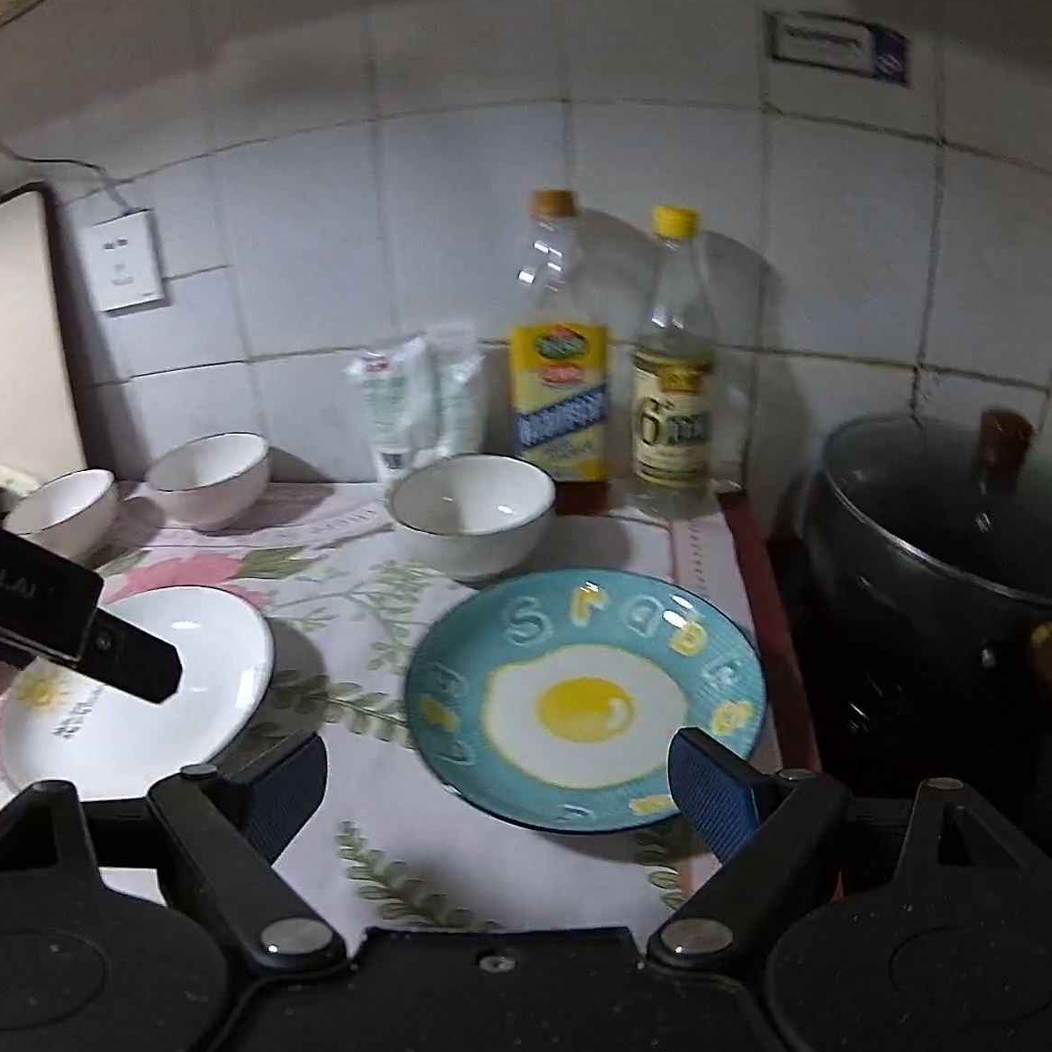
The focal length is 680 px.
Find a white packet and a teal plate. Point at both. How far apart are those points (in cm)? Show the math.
White packet: at (397, 378), depth ≈ 54.1 cm
Teal plate: at (549, 695), depth ≈ 39.1 cm
Difference across the image ≈ 26.2 cm
Depth difference = 54.1 - 39.1 = 15.0 cm
Straight-line distance = √(difference across the image² + depth difference²) = √(26.2² + 15.0²) = 30.2 cm
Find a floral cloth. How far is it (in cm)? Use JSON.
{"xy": [342, 646], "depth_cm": 44.5}
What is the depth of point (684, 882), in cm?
29.0
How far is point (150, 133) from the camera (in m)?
0.45
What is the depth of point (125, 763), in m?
0.35
